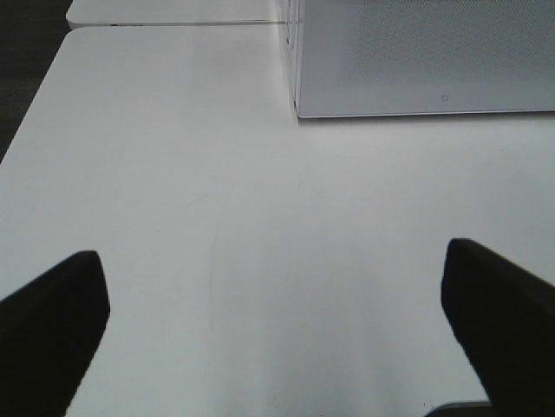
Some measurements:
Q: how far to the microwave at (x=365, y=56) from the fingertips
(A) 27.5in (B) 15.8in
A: B
